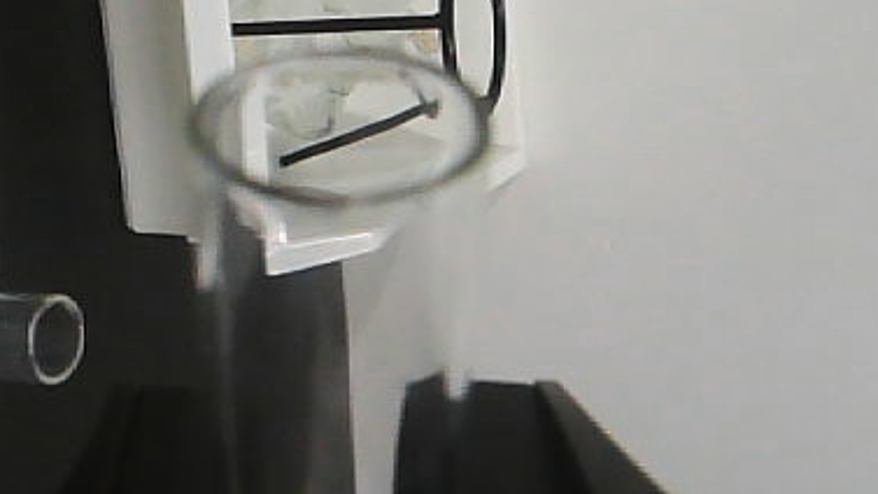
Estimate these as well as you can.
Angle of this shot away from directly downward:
75°
